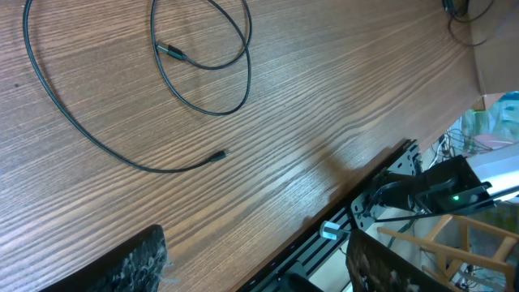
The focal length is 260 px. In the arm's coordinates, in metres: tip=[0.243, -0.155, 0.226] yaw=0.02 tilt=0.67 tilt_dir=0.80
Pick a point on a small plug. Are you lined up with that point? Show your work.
Small plug: at (170, 51)
Spot straight below the gripper: (157, 173)
Error right in the image ~ 0.012 m
Error up in the image ~ 0.144 m
Image right, in the arm's axes = (cos(yaw), sin(yaw)) = (cos(0.02), sin(0.02)) = (1.000, 0.020)
Image up, in the arm's axes = (-sin(yaw), cos(yaw)) = (-0.020, 1.000)
Move = error right * image right + error up * image up = 0.012 * (1.000, 0.020) + 0.144 * (-0.020, 1.000) = (0.009, 0.144) m
Target = tip + move = (0.243, -0.155) + (0.009, 0.144) = (0.252, -0.011) m
Length of the move = sqrt(0.009**2 + 0.144**2) = 0.144 m
Lined up (within 0.02 m)? 0.144 >= 0.02, so no
